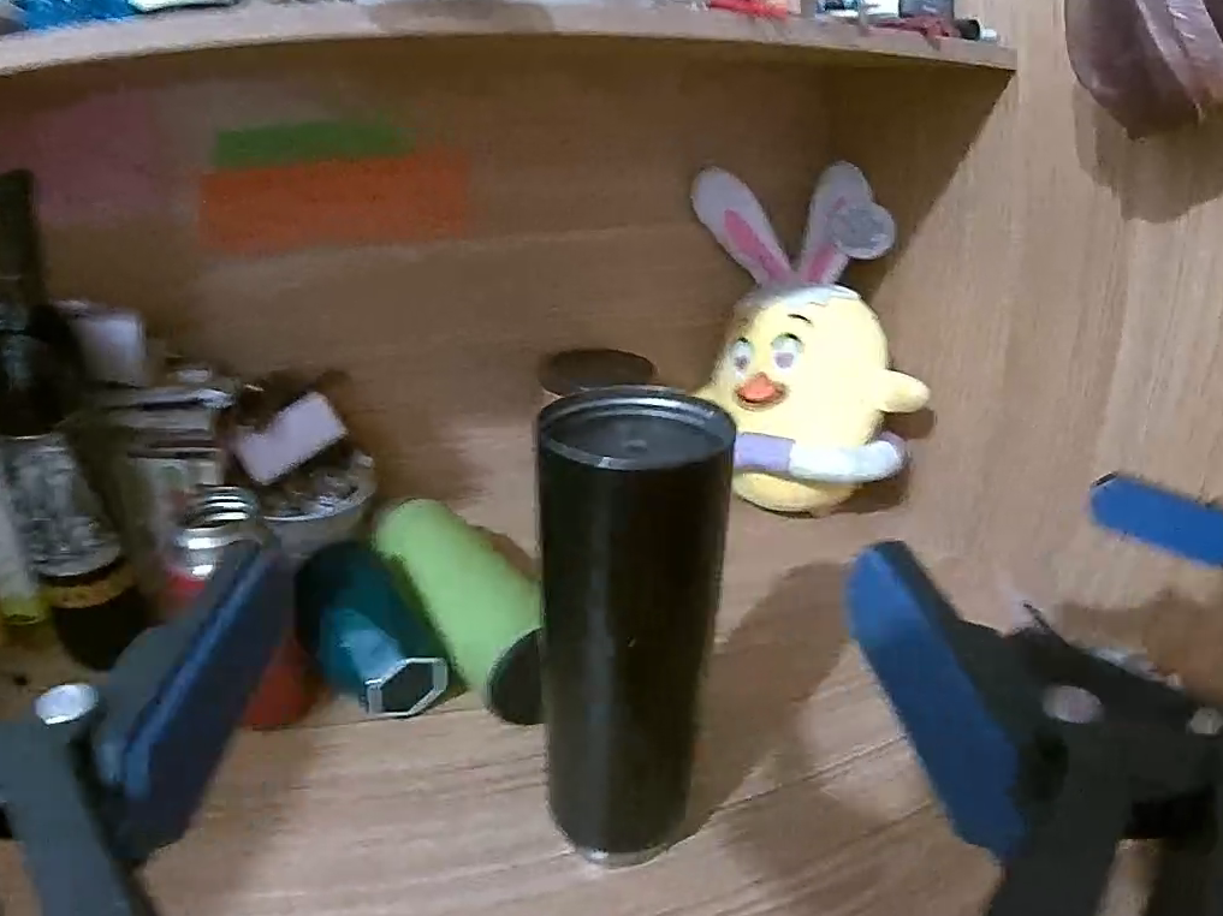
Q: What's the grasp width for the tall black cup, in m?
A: ~0.056 meters
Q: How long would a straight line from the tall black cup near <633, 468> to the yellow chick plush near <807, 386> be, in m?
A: ~0.354 meters
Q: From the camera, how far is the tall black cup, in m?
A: ~0.203 meters
